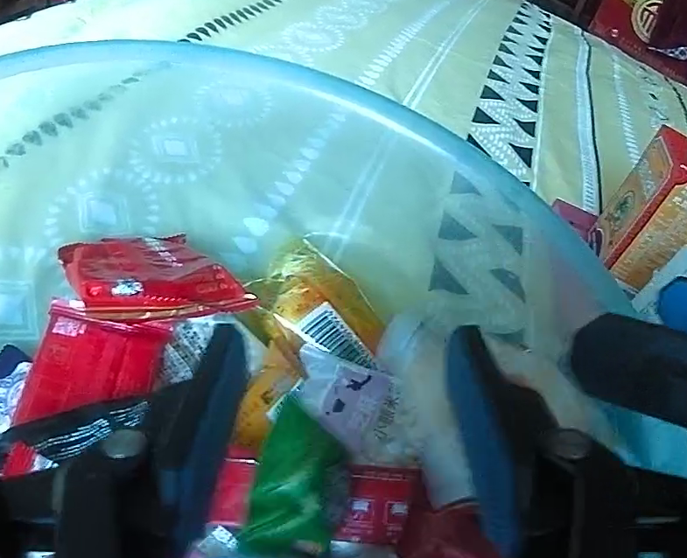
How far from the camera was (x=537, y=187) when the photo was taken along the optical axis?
523mm

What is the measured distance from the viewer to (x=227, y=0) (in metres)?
0.583

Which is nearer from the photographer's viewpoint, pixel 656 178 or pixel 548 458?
pixel 548 458

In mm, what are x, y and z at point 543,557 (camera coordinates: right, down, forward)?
(28, 41, 66)

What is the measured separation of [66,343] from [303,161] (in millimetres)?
170

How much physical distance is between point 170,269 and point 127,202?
104 mm

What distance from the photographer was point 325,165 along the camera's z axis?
1.013 feet

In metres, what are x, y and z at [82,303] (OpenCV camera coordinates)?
(-0.114, 0.013, 0.217)

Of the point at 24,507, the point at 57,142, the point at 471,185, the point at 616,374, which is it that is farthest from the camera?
the point at 57,142

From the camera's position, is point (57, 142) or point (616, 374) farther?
point (57, 142)

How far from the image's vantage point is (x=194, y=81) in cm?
26.3

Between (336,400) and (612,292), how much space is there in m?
0.135

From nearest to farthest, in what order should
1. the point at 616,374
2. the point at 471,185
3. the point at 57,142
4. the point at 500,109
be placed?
the point at 616,374 → the point at 471,185 → the point at 57,142 → the point at 500,109

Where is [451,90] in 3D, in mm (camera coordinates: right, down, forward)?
(129, -222, 602)

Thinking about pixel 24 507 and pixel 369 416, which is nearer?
pixel 24 507

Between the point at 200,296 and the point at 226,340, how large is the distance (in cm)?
13.5

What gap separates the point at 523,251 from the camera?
0.858ft

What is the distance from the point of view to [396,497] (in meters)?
0.169

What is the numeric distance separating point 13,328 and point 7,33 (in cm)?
34.5

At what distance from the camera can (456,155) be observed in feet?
0.905

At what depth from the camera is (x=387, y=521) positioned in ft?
0.535

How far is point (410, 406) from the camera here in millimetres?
198
